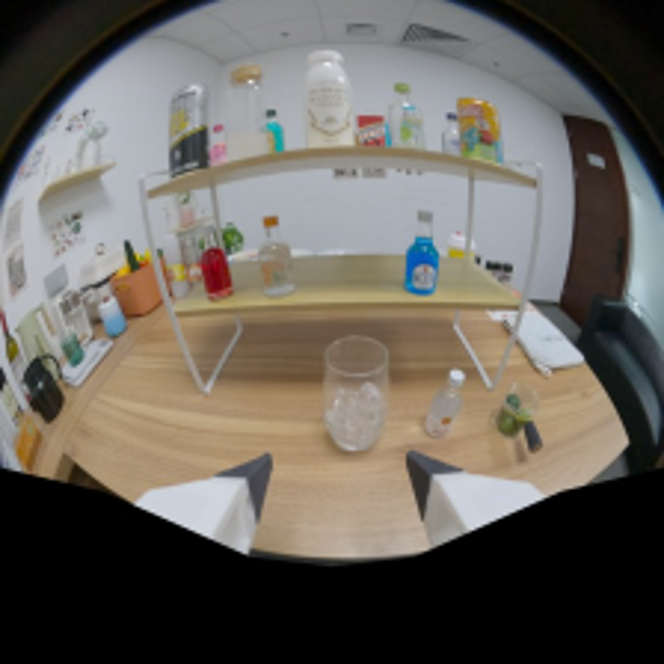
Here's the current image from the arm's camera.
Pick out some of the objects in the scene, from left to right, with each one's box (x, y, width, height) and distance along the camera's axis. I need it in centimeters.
two-tier wooden shelf: [139, 145, 403, 249]; 35.2 cm
small clear bottle: [181, 234, 21, 51]; 69.4 cm
red liquid bottle: [202, 237, 32, 62]; 29.4 cm
clear bottle with orange cap: [258, 216, 35, 80]; 28.2 cm
small clear bottle: [267, 110, 18, 44]; 28.7 cm
glass cup with ice: [323, 335, 65, 116]; 29.3 cm
blue liquid bottle: [403, 210, 36, 86]; 27.2 cm
small clear bottle: [427, 371, 38, 68]; 27.3 cm
small clear bottle: [442, 113, 17, 41]; 25.9 cm
small glass with limes: [495, 382, 45, 57]; 26.3 cm

